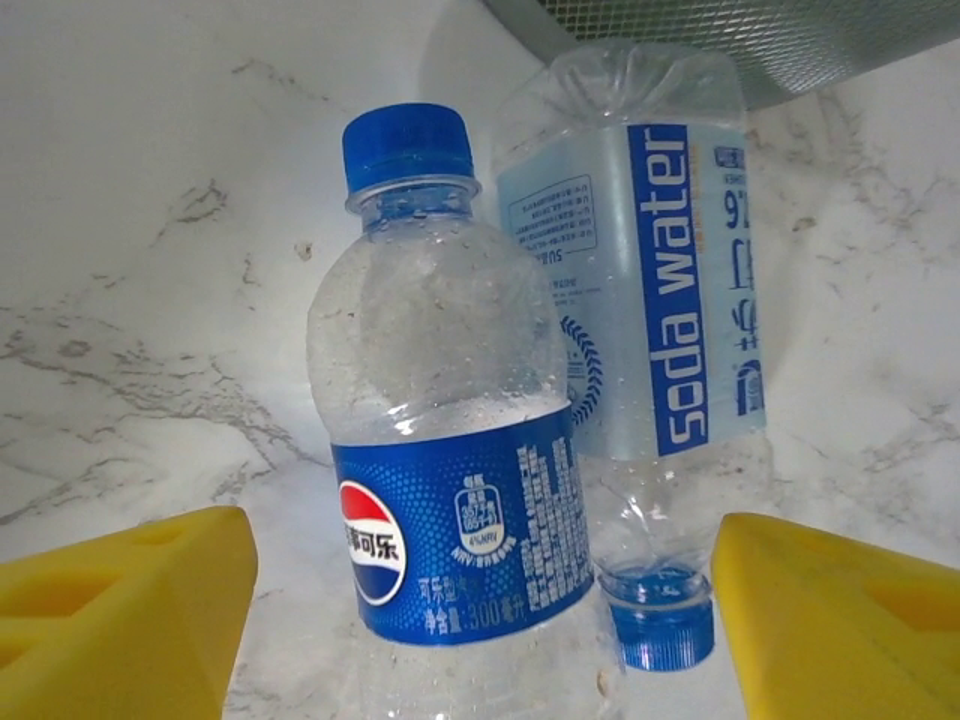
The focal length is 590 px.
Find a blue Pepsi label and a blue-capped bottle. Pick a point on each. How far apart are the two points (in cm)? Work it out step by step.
Blue Pepsi label: pixel (468, 546), depth: about 11.5 cm
Blue-capped bottle: pixel (438, 359), depth: about 12.1 cm
Gap in the image plane: about 3.7 cm
Depth gap = 12.1 - 11.5 = 0.6 cm
Straight-line distance = sqrt(gap in the image plane^2 + depth gap^2) = sqrt(3.7^2 + 0.6^2) = 3.7 cm
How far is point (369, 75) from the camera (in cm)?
16.1
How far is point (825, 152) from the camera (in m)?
0.246
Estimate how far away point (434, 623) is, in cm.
11.6
